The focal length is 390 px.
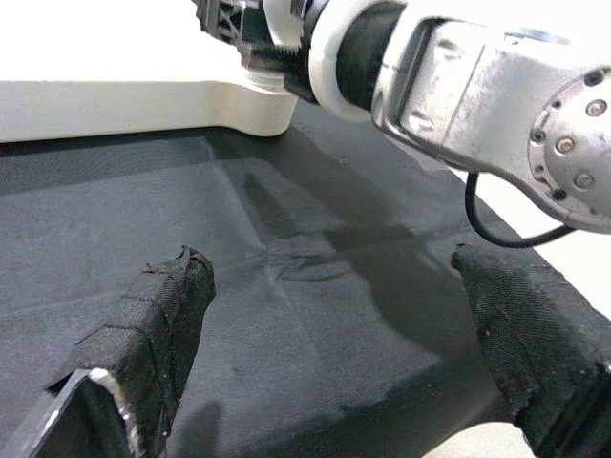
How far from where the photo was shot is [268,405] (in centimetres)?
16.3

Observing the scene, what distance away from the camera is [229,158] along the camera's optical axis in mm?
277

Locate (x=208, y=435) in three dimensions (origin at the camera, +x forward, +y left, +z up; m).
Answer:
(0.149, 0.039, -0.080)

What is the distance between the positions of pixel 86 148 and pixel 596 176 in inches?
10.28

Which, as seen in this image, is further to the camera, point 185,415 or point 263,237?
point 263,237

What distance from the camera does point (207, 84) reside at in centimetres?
26.5

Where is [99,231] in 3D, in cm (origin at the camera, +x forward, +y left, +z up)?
(20.0, 10.9, -0.1)

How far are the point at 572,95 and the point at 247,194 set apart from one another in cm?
18.6

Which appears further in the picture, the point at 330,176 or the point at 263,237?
the point at 330,176

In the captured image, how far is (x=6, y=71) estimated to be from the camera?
0.655ft

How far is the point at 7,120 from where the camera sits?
21.2 centimetres

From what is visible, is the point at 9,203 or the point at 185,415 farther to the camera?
the point at 9,203

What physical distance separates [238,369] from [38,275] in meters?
0.100

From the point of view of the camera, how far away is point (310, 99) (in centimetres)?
20.9

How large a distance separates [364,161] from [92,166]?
20.2cm

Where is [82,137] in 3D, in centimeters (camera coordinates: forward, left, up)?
(24.7, 14.7, 5.8)

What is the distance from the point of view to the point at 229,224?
0.756 feet

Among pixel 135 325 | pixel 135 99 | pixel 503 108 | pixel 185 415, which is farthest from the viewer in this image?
pixel 135 99

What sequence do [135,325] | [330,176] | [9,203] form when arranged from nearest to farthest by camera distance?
1. [135,325]
2. [9,203]
3. [330,176]

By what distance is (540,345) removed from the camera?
7.2cm

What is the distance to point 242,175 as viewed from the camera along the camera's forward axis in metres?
0.268

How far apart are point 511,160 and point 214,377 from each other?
0.466ft

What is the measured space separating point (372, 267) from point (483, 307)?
0.147 metres
